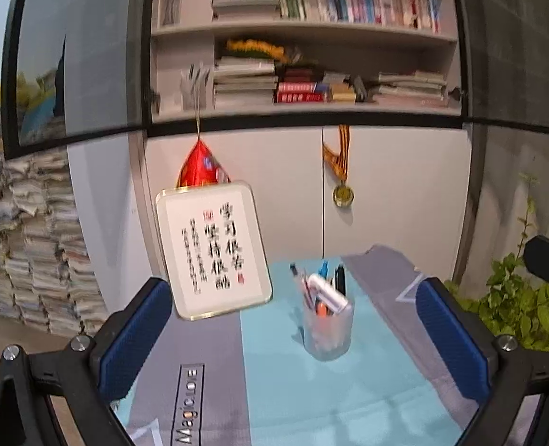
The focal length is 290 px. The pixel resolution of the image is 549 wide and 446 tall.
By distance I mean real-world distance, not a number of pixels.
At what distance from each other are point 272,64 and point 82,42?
1.918ft

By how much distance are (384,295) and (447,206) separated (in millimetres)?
543

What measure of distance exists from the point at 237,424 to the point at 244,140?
676mm

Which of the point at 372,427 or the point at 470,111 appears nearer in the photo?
the point at 372,427

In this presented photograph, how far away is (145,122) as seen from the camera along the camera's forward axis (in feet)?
2.46

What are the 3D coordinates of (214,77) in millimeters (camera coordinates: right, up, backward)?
(-186, 423, -778)

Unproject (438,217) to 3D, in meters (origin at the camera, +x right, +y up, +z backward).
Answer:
(0.561, 0.011, -0.898)

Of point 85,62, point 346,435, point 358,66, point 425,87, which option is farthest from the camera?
point 358,66

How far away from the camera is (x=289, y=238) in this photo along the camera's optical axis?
892mm

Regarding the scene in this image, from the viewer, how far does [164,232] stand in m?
0.51

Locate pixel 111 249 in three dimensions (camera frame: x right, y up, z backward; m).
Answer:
(-0.508, -0.091, -0.811)

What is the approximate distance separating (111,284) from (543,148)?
140.6 centimetres

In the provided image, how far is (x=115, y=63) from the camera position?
60.8 cm

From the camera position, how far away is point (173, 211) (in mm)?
522

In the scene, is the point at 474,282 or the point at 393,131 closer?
the point at 393,131

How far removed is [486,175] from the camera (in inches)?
33.01

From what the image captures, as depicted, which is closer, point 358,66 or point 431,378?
point 431,378

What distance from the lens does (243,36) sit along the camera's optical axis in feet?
2.62

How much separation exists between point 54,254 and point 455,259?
1.56 m

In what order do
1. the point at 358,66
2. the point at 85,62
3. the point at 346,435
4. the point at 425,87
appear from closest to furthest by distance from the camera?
1. the point at 346,435
2. the point at 85,62
3. the point at 425,87
4. the point at 358,66

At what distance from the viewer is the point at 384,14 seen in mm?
777

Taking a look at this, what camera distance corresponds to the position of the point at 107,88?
2.046ft

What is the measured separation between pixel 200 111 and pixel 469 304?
3.167 feet
